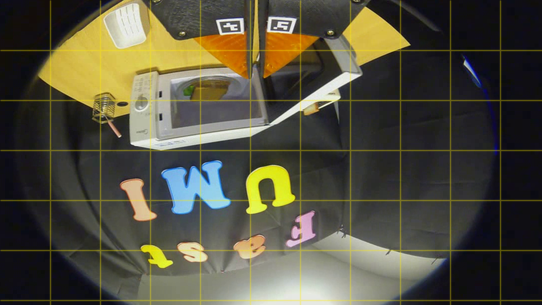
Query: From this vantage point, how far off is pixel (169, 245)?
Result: ~71.6 cm
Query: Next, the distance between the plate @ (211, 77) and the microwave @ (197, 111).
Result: ~18.1 cm
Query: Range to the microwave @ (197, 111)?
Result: ~55.0 cm
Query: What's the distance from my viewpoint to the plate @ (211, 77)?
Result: ~42.6 cm
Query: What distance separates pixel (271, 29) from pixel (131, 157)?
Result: ~92.6 cm
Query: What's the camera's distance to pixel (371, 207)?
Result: ~96.7 cm
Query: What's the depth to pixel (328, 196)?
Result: ~113.1 cm
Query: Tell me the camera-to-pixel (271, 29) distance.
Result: ~6.1 cm
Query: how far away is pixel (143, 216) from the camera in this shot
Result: ~64.9 cm
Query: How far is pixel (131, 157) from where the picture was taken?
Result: ~62.1 cm
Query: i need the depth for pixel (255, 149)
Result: ~91.5 cm
